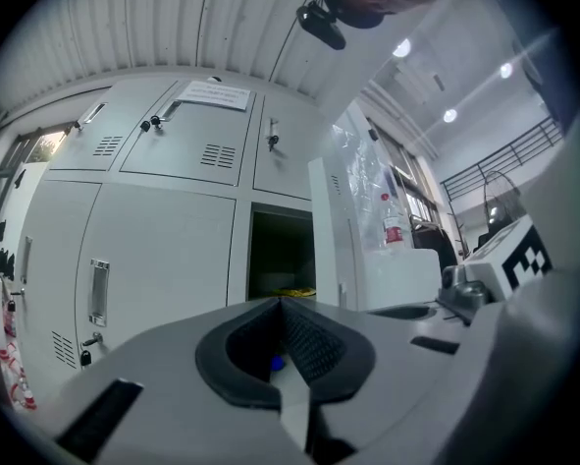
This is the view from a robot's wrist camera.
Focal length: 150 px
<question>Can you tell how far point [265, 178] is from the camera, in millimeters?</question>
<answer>Maybe 308 mm.</answer>
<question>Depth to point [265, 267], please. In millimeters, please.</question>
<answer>About 574 mm.</answer>
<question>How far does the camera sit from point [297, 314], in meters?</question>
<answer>Somewhere near 0.088 m.</answer>
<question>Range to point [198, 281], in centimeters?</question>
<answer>Its depth is about 20.4 cm.</answer>
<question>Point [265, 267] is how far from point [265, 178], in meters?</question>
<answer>Around 0.374 m.</answer>
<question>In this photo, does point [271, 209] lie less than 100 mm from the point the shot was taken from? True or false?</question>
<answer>False.</answer>
